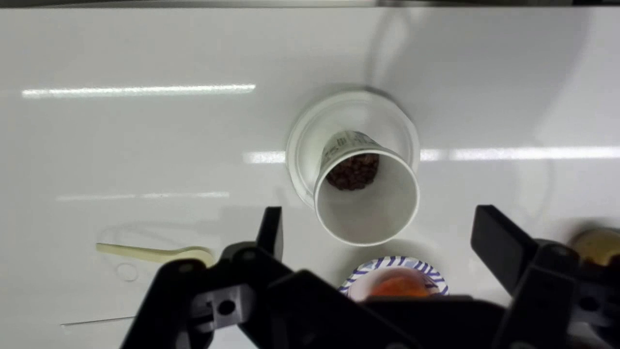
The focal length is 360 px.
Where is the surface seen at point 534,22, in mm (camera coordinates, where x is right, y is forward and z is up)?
(226, 363, 158)

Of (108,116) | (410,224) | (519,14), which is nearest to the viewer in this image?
(519,14)

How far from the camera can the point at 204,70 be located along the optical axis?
1.224 ft

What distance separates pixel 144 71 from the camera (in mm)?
372

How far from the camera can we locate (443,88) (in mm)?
386

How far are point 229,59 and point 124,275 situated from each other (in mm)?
312

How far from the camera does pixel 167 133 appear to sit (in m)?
0.397

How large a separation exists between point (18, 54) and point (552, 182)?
1.998 ft

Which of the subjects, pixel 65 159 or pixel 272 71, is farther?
pixel 65 159

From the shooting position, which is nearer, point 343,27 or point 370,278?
point 343,27

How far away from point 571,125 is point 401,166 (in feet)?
0.806

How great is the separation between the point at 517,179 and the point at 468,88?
0.432 feet

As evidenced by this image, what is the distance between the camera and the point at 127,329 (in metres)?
0.498

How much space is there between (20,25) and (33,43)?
0.018 m

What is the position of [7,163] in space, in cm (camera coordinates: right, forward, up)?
(-34.9, 40.6, 1.6)

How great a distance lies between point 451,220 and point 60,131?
0.467 metres

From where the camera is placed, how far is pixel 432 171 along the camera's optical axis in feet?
1.382

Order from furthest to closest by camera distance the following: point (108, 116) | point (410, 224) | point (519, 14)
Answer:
point (410, 224)
point (108, 116)
point (519, 14)

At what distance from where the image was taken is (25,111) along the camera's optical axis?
385mm

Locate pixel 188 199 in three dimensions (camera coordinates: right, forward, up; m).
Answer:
(-0.150, 0.427, -0.027)

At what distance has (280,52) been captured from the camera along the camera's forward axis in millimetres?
369

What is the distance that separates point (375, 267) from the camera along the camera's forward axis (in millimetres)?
437

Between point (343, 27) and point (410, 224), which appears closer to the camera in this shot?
point (343, 27)
